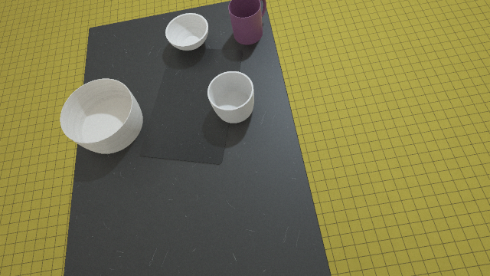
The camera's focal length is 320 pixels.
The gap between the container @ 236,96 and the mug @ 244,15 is 16.6 cm.
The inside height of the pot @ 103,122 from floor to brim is 8.5 cm.
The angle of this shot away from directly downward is 26°.
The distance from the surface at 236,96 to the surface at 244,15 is 28.8 cm.
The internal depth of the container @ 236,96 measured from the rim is 7.7 cm.
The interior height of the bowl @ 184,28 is 5.6 cm.
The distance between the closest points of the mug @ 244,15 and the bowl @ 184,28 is 7.0 cm.
